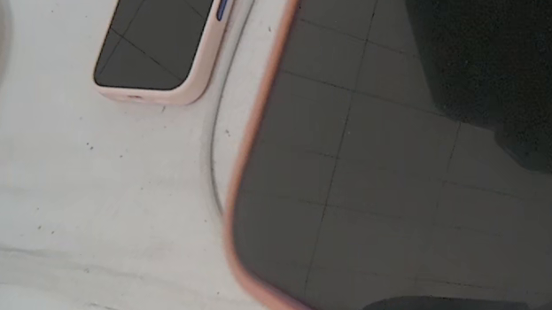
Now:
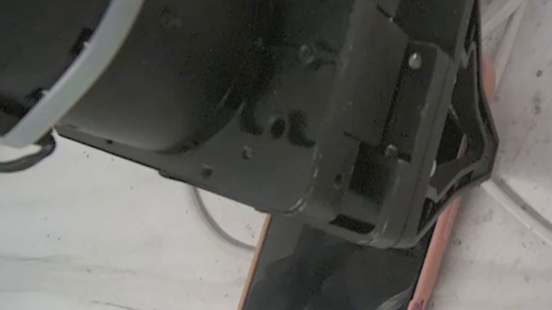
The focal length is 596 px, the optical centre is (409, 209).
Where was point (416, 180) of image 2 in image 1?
moved
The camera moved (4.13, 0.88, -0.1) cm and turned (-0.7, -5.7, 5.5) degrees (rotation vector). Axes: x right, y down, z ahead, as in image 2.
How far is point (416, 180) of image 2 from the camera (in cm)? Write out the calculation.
Same point in image 1: it moved, so can't triangulate
Estimated depth ≈ 14.2 cm
